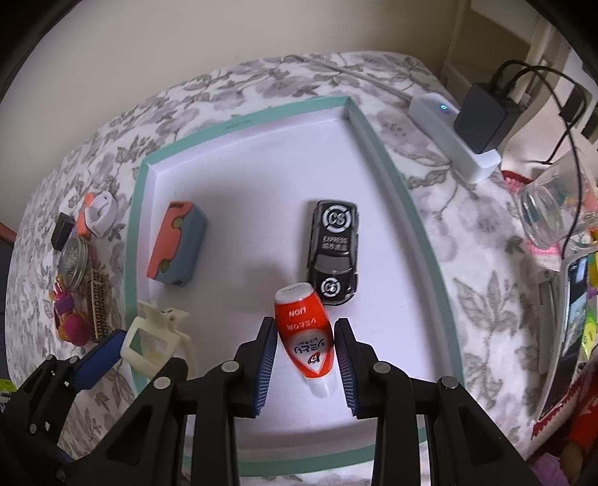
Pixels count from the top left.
Prompt: open gripper how much for the black toy car? Measure in centimeters. Round it. Leave out the unit.
Response: 3

Prompt: The black toy car, length end to end? Measure in centimeters. Round it. Leave out the unit.
Response: 7

